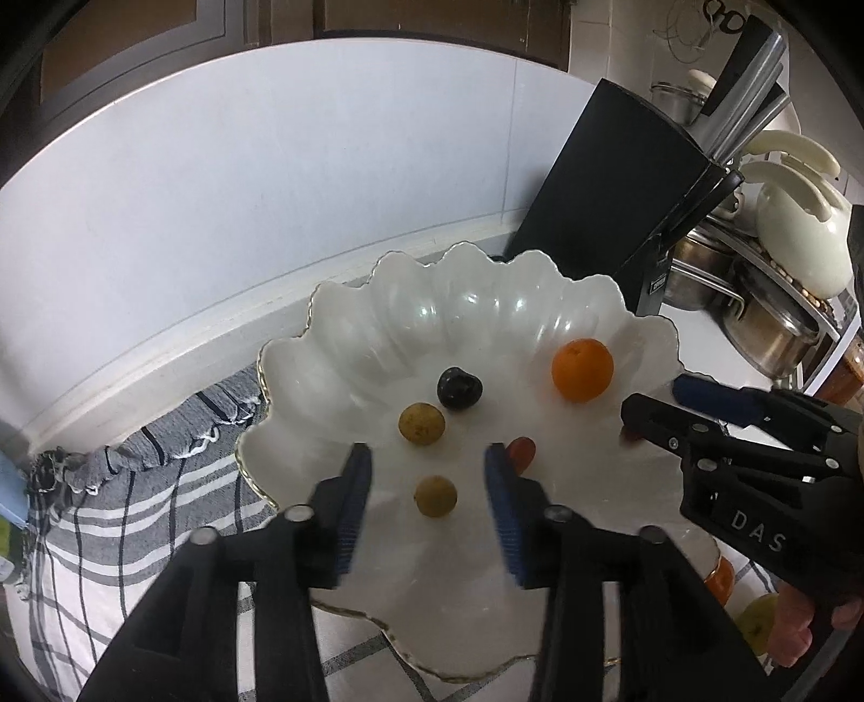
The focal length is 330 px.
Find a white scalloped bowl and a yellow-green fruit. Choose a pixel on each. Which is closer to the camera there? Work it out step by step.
White scalloped bowl: at (373, 352), depth ≈ 23.6 cm
Yellow-green fruit: at (436, 493), depth ≈ 16.0 cm
Depths: 16.0 < 23.6
Closer: yellow-green fruit
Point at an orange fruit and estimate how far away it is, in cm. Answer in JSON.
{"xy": [583, 366], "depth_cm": 21.0}
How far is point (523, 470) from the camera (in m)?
0.189
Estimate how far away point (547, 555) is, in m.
0.070
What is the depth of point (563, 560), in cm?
6.3
